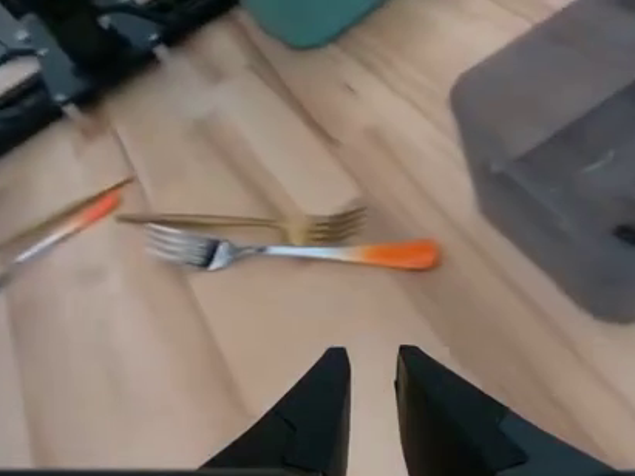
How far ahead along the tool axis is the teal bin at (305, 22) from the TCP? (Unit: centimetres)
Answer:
Around 36.8 centimetres to go.
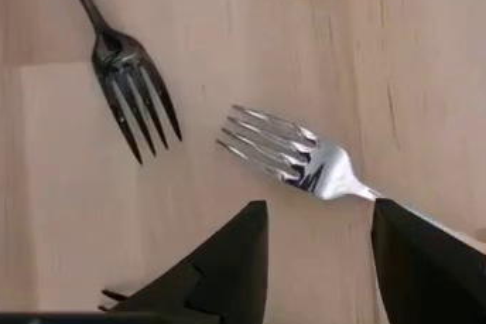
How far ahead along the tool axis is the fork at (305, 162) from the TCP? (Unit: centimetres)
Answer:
Around 6.9 centimetres to go.
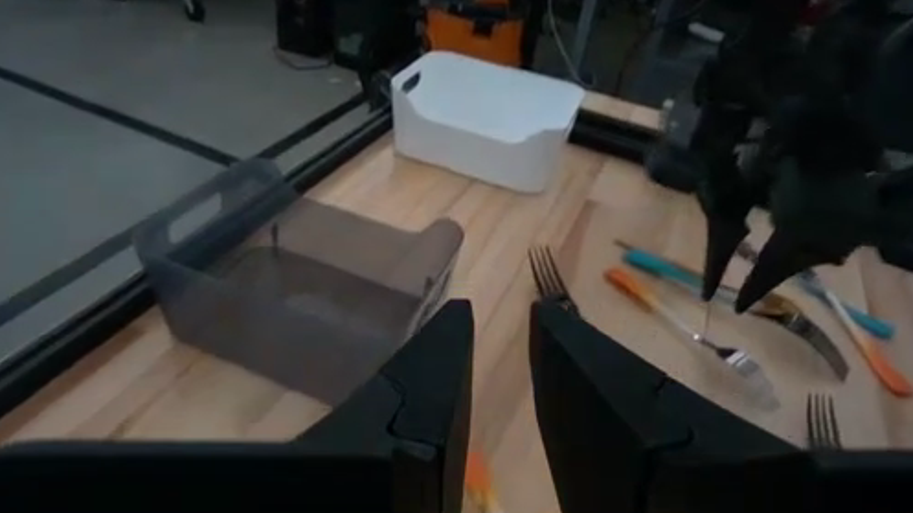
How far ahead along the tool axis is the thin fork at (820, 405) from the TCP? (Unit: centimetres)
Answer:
Around 27.0 centimetres to go.
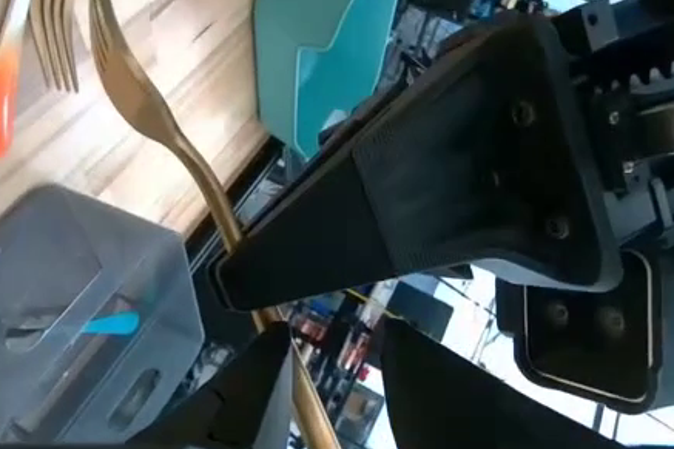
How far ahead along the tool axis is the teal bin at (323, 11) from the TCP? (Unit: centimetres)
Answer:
Around 31.1 centimetres to go.
